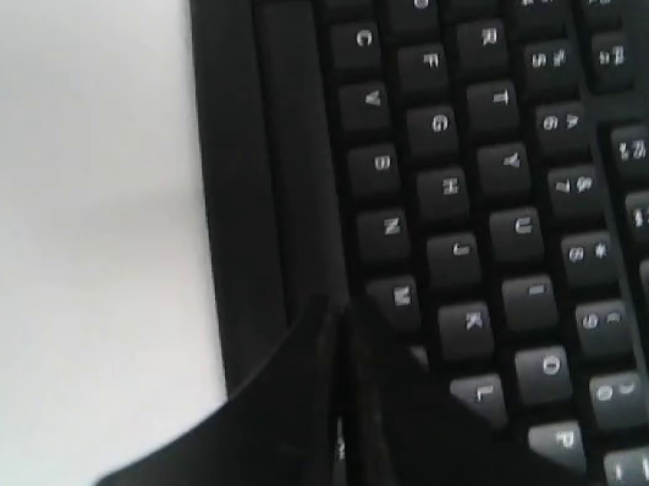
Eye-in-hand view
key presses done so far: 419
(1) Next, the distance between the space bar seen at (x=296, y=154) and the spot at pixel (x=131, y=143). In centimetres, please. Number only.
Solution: 5.4
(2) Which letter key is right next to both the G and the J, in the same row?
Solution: the H key
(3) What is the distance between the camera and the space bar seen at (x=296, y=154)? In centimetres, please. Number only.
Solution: 17.4
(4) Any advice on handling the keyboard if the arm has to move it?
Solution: Hold it by the outer frame and keep pressure off the keys so nothing gets typed by accident.
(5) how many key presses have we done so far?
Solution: 419 key presses
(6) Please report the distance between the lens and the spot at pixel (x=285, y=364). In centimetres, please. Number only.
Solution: 8.9
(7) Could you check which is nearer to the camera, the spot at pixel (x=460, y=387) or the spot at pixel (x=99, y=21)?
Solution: spot at pixel (x=460, y=387)
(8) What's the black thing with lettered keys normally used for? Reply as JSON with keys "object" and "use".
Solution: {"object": "keyboard", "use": "typing text and commands into a computer"}
